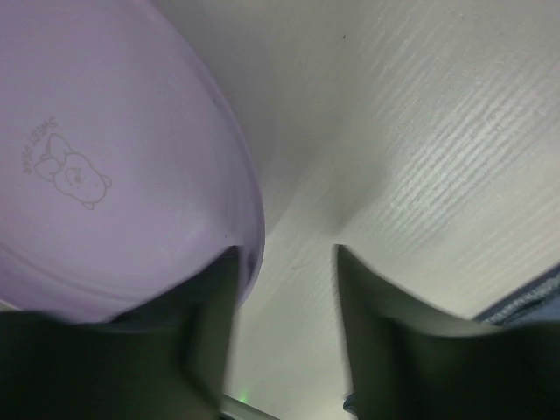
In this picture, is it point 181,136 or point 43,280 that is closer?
point 181,136

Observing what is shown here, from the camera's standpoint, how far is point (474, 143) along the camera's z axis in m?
0.120

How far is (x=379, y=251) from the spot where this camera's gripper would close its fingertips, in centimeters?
4.3

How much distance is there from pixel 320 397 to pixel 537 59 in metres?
0.233

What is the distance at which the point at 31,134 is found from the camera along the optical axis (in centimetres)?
15.4

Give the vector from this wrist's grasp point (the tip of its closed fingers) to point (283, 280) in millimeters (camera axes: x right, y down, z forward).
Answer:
(-1, 17, 30)

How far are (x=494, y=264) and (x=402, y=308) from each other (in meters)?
0.091

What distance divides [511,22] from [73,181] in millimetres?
187

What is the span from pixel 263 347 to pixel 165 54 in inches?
6.97

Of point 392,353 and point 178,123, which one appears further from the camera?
point 178,123

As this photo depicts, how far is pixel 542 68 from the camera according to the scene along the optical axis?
10.3cm

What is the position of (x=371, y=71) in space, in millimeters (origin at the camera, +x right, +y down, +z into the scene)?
(29, -46, 113)

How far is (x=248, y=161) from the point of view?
0.468 feet

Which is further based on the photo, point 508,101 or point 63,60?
point 63,60

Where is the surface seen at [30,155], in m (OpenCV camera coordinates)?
(-0.122, -0.027, 0.162)

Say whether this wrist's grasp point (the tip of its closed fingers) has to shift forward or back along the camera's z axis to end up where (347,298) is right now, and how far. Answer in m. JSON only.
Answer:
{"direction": "back", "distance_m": 0.034}

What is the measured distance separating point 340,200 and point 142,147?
0.089m

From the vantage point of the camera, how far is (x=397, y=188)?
136 millimetres

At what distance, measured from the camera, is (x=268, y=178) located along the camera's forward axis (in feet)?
0.476

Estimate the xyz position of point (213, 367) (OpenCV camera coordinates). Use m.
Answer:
(-0.020, 0.045, 0.097)

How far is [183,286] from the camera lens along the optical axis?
0.321 ft

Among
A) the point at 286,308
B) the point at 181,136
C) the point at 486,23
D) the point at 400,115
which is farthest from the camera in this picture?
the point at 286,308

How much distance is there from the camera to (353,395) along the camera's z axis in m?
0.107

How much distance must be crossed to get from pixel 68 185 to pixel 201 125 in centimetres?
8.3

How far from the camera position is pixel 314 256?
165 millimetres

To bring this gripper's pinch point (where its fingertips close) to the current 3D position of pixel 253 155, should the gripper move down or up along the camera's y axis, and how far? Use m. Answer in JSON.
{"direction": "up", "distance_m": 0.042}

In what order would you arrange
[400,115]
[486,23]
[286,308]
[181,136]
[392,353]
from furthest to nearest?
[286,308] → [181,136] → [400,115] → [486,23] → [392,353]
